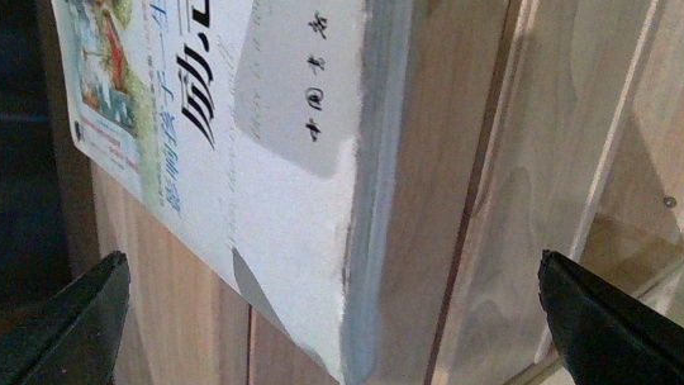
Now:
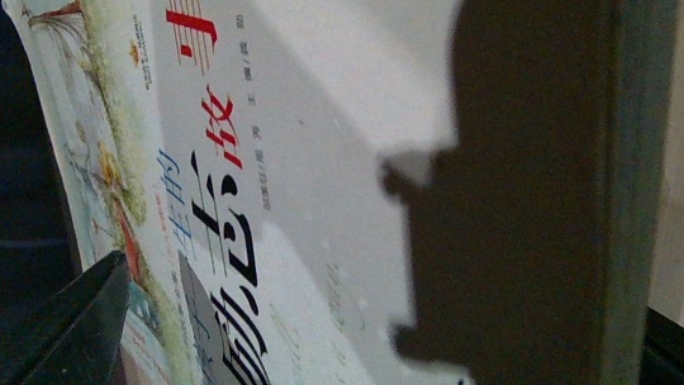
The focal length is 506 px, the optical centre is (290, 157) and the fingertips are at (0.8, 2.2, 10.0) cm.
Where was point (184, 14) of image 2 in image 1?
out of view
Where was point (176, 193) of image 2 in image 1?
out of view
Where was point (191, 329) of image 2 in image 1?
[160, 101]
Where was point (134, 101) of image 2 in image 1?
out of view
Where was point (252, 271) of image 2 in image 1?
[207, 16]
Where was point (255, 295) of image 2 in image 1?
[207, 35]
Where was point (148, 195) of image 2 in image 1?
out of view
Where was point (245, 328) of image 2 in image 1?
[199, 69]
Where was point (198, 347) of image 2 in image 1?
[163, 114]
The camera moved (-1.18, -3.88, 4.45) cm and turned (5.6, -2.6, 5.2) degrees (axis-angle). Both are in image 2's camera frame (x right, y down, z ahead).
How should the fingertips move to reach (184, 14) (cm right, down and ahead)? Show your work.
In image 1: out of view, so can't triangulate
Depth ≈ 8.9 cm
Right of the camera = (x - centre x) * depth / focal length = (184 - 290) * 8.9 / 506 = -1.9 cm
Down from the camera = (y - centre y) * depth / focal length = (14 - 157) * 8.9 / 506 = -2.5 cm
From the fingertips = (right, down, depth) - fingertips = (-1.9, -2.5, 8.9) - (0.8, 2.2, 10.0) = (-2.7, -4.7, -1.1) cm
Between the fingers? no
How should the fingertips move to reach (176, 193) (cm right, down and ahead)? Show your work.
In image 1: out of view, so can't triangulate
Depth ≈ 11.3 cm
Right of the camera = (x - centre x) * depth / focal length = (176 - 290) * 11.3 / 506 = -2.5 cm
Down from the camera = (y - centre y) * depth / focal length = (193 - 157) * 11.3 / 506 = 0.8 cm
From the fingertips = (right, down, depth) - fingertips = (-2.5, 0.8, 11.3) - (0.8, 2.2, 10.0) = (-3.3, -1.4, 1.3) cm
Between the fingers? no
